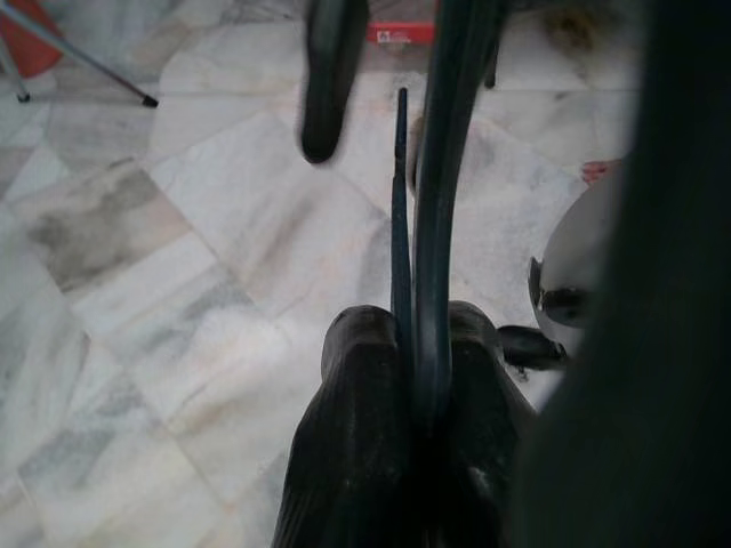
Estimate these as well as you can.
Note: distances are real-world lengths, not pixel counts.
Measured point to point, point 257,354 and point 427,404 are 83.4 centimeters apart.
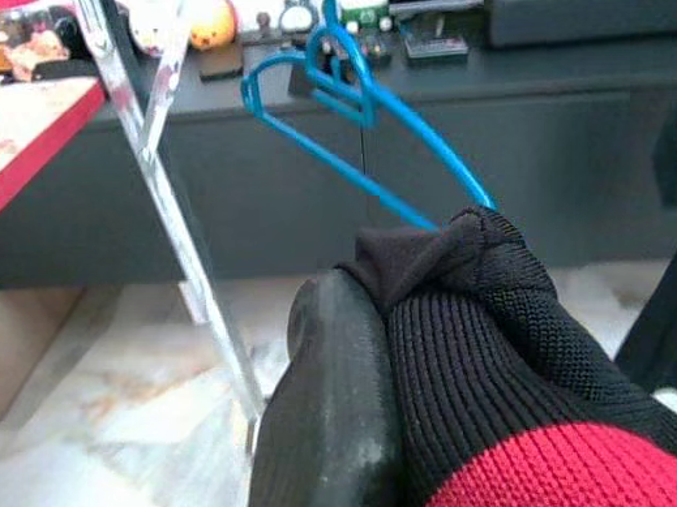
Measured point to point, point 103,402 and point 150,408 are 10.7 centimeters apart.
